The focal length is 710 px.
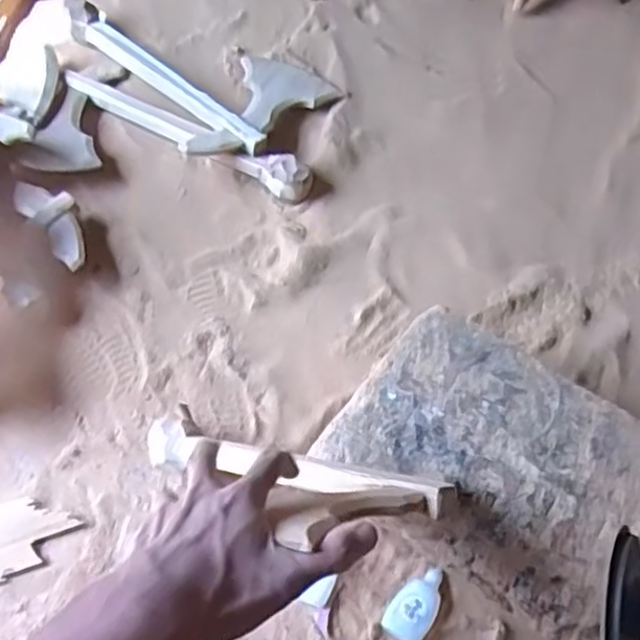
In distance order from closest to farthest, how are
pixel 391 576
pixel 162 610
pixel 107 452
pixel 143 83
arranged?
pixel 162 610 < pixel 391 576 < pixel 107 452 < pixel 143 83

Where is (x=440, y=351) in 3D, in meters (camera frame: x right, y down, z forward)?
(0.114, 0.031, 0.668)

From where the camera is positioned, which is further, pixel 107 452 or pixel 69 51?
pixel 69 51

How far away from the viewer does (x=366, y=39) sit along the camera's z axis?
104.4 centimetres

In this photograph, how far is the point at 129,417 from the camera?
2.664 feet

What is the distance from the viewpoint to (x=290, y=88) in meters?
0.987

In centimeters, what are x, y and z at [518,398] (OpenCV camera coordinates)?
(18.2, 7.3, 64.4)

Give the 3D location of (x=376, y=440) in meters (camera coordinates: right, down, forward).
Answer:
(0.051, 0.109, 0.631)

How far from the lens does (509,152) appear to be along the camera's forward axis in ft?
3.153

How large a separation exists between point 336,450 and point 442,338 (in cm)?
15.0

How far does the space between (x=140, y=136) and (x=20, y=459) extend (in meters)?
0.447

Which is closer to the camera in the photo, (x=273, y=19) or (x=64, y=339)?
(x=64, y=339)

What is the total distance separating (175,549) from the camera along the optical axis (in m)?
0.375

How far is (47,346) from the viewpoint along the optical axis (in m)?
0.824

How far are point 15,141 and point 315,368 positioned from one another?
1.499ft

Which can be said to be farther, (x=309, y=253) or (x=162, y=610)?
(x=309, y=253)

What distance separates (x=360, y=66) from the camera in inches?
40.27

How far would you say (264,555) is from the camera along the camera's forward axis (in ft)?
1.260

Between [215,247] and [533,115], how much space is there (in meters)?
0.470

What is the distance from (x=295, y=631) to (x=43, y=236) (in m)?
0.535

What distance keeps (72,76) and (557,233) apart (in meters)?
0.674

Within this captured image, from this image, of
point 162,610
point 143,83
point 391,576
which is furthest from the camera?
point 143,83

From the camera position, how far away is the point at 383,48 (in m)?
1.038
